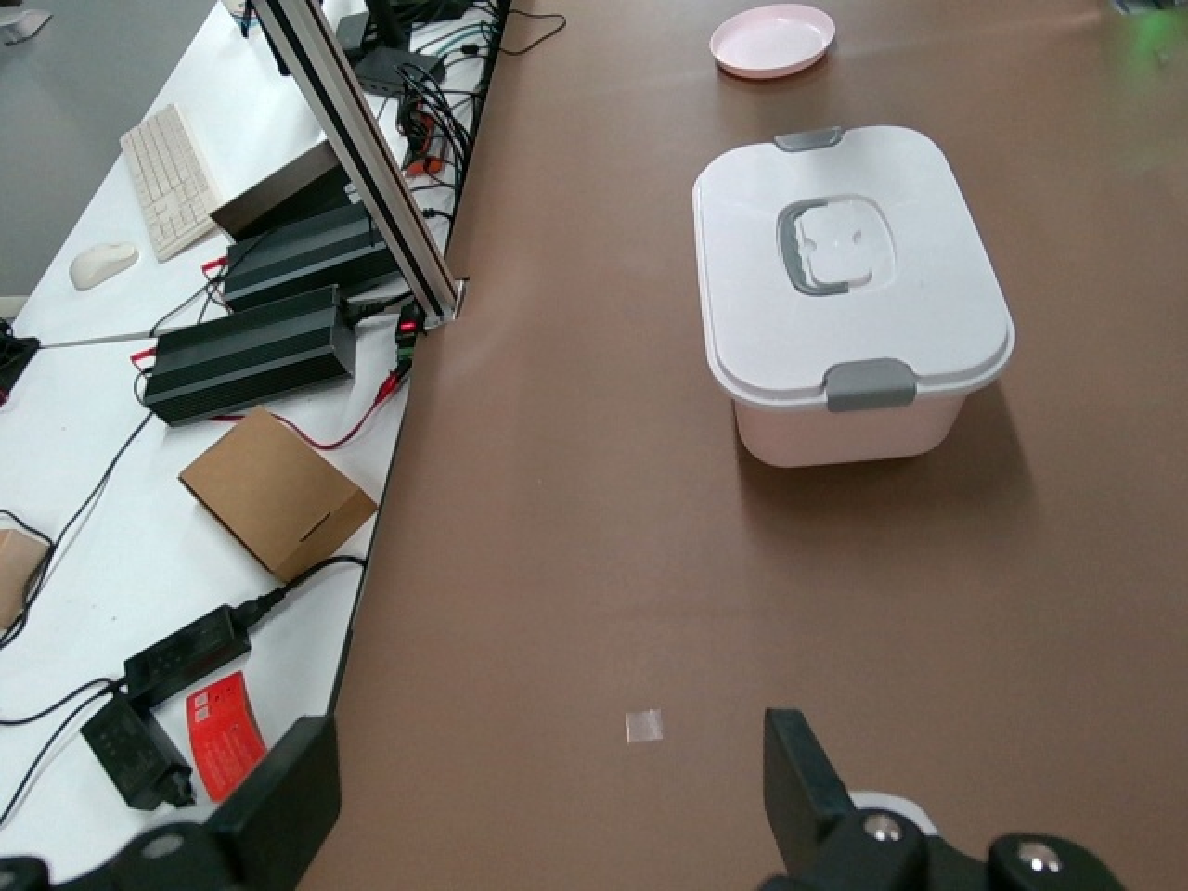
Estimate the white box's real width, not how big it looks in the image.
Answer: 23.2 cm.
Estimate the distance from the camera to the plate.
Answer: 108.8 cm.
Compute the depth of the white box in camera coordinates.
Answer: 57.4 cm.
